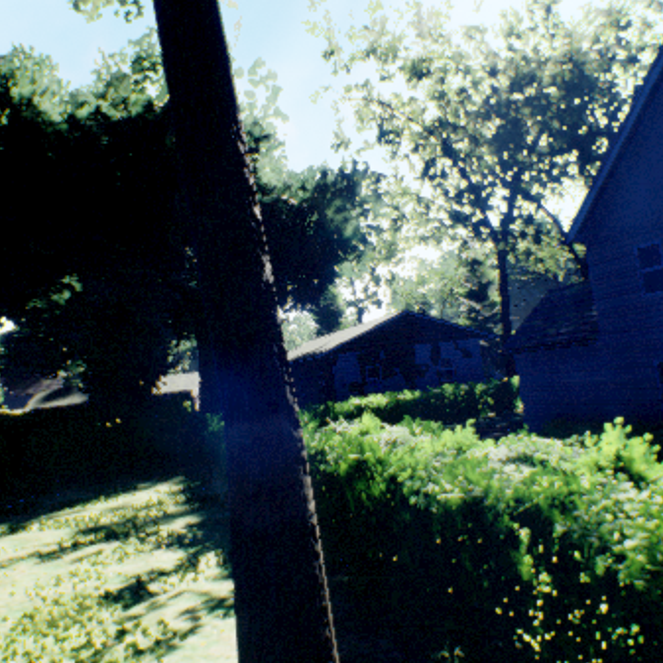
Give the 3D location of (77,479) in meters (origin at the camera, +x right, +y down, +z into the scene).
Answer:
(-11.54, 6.66, 28.44)

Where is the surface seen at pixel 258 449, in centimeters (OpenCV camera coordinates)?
(-55, 87, 470)

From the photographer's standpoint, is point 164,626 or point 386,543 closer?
point 386,543

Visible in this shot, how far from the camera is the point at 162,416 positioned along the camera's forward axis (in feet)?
94.3

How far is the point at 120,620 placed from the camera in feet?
31.1

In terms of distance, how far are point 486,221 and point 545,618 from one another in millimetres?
39608

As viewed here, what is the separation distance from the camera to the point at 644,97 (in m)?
18.0

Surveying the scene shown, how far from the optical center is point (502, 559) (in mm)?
5554

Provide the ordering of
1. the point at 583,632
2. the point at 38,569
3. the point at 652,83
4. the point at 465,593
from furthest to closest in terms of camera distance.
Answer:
the point at 652,83
the point at 38,569
the point at 465,593
the point at 583,632

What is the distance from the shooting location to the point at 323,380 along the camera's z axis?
4013 cm

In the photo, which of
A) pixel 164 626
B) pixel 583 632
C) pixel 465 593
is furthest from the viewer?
pixel 164 626

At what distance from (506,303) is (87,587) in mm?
35196

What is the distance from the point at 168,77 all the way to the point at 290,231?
36.0 metres

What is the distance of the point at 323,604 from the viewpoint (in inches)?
186

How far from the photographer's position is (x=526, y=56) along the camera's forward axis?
38772 mm

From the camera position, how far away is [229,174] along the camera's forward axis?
4.84 meters

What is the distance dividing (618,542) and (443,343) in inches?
1448

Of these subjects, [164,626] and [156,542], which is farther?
[156,542]

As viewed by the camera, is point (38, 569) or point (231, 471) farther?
point (38, 569)

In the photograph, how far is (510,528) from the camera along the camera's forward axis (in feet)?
17.4

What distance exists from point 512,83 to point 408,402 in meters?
19.2

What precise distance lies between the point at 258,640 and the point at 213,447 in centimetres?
1873

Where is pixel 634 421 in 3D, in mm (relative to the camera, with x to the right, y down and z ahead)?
(9588, 2855, 20385)
